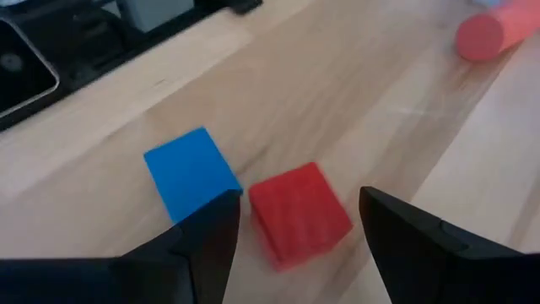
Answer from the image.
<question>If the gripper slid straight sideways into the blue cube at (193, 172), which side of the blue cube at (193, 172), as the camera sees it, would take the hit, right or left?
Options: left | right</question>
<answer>right</answer>
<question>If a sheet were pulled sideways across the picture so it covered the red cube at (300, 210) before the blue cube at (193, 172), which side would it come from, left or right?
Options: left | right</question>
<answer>right</answer>
